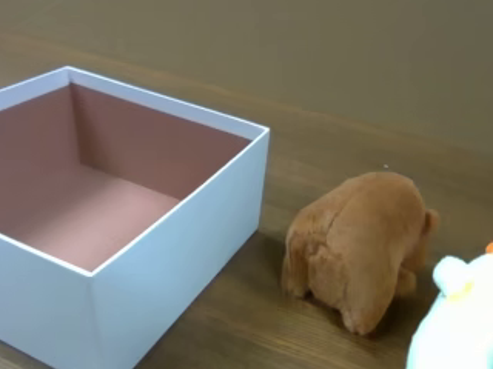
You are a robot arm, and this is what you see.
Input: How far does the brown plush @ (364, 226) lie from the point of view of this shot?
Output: Roughly 31.1 cm
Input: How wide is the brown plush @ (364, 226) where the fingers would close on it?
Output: Roughly 9.3 cm
